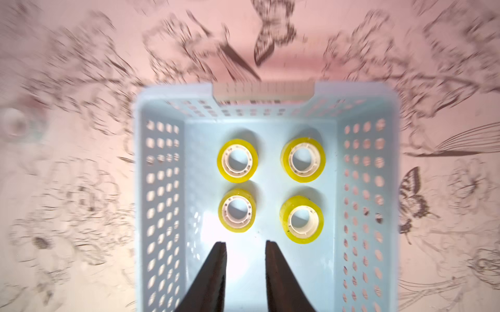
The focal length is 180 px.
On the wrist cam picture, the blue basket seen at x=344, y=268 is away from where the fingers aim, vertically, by 4.4in down.
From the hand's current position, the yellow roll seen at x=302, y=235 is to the right.
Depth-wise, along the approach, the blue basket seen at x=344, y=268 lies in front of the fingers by 2.5in.
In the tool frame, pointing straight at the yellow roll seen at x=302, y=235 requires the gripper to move down.
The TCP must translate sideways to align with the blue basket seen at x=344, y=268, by 4.4in to the right.
